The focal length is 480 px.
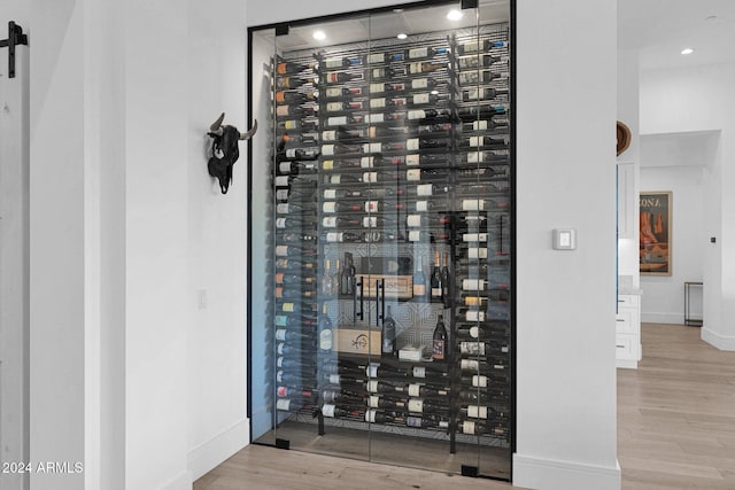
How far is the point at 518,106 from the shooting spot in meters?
2.65

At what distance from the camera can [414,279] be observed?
9.72ft

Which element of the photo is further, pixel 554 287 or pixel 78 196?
pixel 554 287

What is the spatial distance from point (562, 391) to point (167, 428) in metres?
2.01

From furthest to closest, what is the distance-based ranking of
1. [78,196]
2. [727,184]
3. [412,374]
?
[727,184] > [412,374] > [78,196]

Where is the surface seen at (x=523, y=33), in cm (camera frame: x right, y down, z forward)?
(86, -117, 263)

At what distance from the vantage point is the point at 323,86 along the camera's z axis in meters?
3.14

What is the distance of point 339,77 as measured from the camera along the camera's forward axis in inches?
122

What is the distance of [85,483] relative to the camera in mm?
1914

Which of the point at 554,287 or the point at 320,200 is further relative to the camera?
the point at 320,200

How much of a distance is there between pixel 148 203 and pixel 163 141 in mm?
306

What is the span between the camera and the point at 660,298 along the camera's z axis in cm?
797

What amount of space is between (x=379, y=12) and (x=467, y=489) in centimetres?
286

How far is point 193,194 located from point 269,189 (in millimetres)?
662

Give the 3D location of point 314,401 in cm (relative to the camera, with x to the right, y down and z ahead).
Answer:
(-36, 105, 320)

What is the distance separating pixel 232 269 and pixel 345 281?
2.43 feet

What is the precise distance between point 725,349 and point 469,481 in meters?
4.96

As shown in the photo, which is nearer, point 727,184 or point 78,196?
point 78,196

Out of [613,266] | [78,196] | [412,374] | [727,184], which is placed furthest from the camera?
[727,184]

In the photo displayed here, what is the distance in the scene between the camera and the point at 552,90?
2584mm

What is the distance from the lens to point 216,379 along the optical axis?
2924 mm

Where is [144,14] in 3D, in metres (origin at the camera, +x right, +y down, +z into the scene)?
(-0.97, -1.01, 2.07)

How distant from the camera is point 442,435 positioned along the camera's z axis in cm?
292
